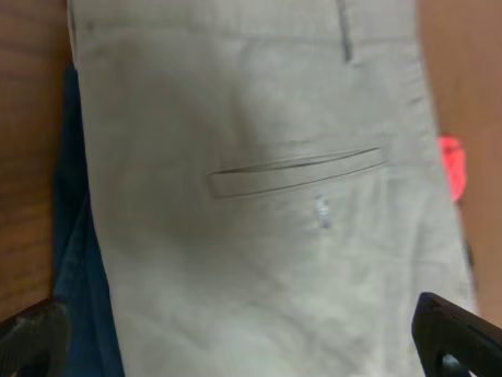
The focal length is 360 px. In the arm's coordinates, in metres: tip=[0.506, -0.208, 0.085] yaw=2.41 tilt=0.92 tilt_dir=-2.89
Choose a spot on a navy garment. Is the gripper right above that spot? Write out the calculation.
Navy garment: at (93, 373)
Where the gripper would land: (151, 317)
Offset right in the image: about -0.017 m
Offset up in the image: about -0.020 m
Image right, in the arm's axes = (cos(yaw), sin(yaw)) = (cos(2.41), sin(2.41)) = (-0.744, 0.668)
Image up, in the arm's axes = (-sin(yaw), cos(yaw)) = (-0.668, -0.744)
Move = offset right * image right + offset up * image up = -0.017 * (-0.744, 0.668) + (-0.020) * (-0.668, -0.744) = (0.026, 0.004) m
Goal = tip + move = (0.506, -0.208) + (0.026, 0.004) = (0.532, -0.204) m
Distance to move = sqrt(0.026^2 + 0.004^2) = 0.026 m
Lined up (within 0.02 m)? 0.026 >= 0.02, so no
